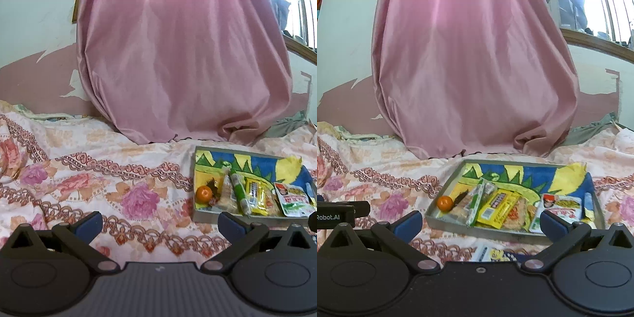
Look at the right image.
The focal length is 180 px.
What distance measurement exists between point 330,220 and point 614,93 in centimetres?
109.5

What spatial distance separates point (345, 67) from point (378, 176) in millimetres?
831

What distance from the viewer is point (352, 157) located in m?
0.60

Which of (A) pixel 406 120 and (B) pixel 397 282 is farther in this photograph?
(A) pixel 406 120

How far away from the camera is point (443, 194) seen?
42.3 centimetres

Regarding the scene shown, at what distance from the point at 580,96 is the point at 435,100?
674 mm

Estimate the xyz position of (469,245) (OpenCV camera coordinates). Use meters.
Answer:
(-0.011, 0.157, 0.305)

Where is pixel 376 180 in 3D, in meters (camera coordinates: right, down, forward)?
(-0.298, 0.064, 0.491)

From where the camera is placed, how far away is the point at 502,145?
0.81 meters

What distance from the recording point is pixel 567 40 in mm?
651

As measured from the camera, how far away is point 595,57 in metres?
0.65

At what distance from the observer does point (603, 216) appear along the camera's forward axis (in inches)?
10.94

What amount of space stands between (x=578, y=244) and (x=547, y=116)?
0.65m

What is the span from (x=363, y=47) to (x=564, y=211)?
1180mm

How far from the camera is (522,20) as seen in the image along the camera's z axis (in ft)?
1.78

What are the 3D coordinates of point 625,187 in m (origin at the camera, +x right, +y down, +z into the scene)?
(0.377, 0.068, 0.339)

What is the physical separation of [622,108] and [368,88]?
54.23 inches

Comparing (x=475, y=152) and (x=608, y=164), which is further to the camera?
(x=475, y=152)

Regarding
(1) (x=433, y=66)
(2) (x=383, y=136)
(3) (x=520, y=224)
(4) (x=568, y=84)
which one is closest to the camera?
(3) (x=520, y=224)

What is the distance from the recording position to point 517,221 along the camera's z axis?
1.056ft

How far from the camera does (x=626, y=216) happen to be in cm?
27.6

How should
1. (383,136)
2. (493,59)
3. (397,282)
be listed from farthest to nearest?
(383,136) → (493,59) → (397,282)

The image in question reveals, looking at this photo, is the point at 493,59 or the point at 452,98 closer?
the point at 493,59
